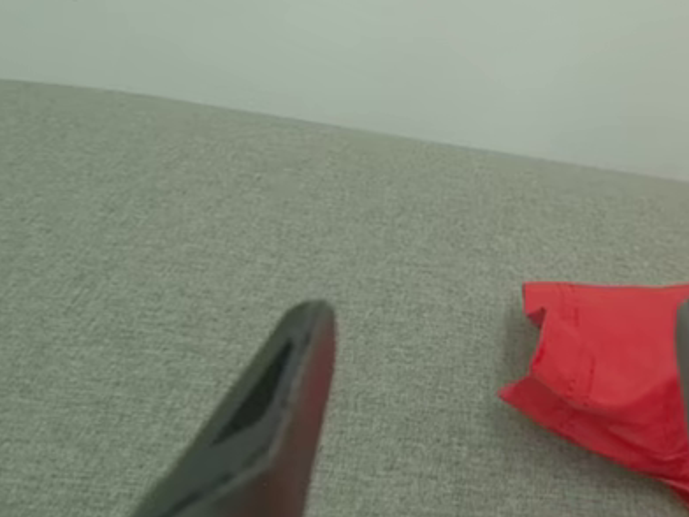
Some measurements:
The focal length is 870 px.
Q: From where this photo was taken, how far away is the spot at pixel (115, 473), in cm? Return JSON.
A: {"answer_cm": 22}
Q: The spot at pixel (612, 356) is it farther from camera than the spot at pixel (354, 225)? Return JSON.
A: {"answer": false}
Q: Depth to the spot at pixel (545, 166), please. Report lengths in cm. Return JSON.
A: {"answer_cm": 42}
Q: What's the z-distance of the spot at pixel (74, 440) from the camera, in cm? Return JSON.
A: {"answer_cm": 23}
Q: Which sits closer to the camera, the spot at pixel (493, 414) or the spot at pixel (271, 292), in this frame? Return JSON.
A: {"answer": "spot at pixel (493, 414)"}
